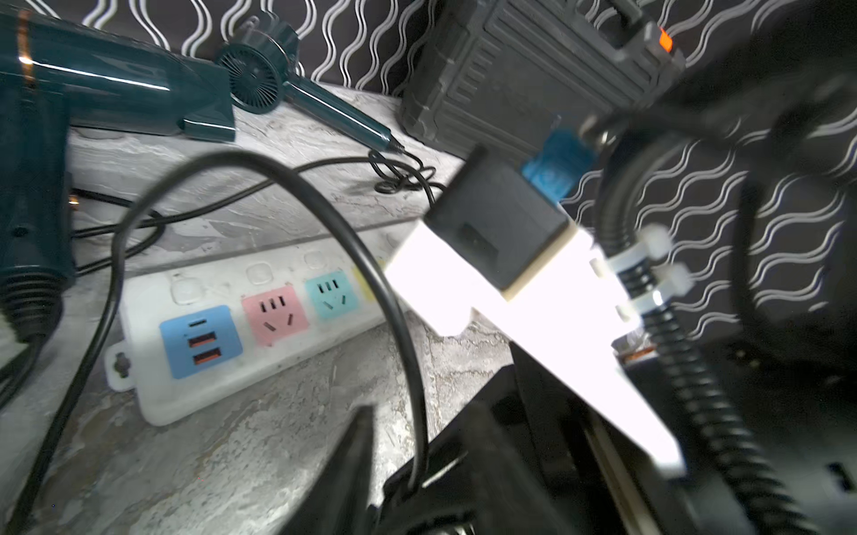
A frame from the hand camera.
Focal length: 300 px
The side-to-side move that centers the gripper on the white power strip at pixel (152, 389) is 0.137 m left.
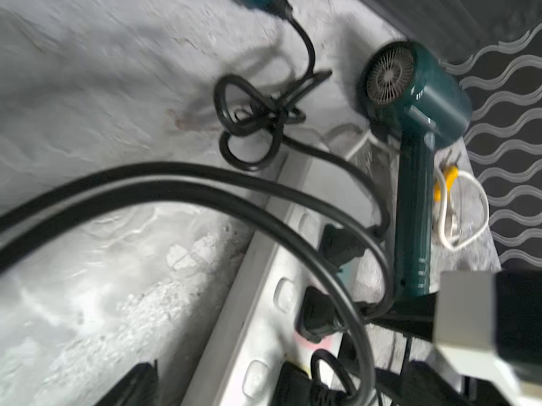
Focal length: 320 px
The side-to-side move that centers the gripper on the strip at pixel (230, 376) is 0.026 m left.
